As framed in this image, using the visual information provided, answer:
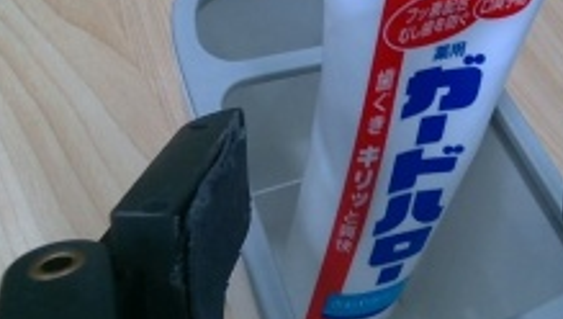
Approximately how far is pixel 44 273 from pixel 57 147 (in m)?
0.19

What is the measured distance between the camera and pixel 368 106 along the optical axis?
119 millimetres

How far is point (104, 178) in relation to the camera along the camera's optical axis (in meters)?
0.24

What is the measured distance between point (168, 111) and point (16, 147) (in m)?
0.06

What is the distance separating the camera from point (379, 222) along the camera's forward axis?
14.0 centimetres

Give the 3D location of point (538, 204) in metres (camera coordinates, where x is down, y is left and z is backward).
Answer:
(0.012, -0.065, -0.135)

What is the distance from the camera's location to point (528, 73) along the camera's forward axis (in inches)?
11.53

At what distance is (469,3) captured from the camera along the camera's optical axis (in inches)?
4.17

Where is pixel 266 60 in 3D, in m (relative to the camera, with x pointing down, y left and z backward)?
(-0.025, 0.003, -0.138)

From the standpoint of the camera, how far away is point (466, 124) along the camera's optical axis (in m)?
0.12

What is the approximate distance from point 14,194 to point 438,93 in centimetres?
18.4

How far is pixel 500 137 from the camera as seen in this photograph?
0.467 feet

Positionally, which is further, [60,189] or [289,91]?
[60,189]

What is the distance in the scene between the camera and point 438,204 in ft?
0.46

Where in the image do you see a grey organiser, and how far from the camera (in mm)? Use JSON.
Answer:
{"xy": [204, 1], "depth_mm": 142}

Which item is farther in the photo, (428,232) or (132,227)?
(428,232)

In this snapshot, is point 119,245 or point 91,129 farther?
point 91,129

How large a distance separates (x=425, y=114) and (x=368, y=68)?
0.059 feet

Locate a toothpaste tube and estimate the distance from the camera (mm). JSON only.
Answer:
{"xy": [422, 145], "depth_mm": 126}
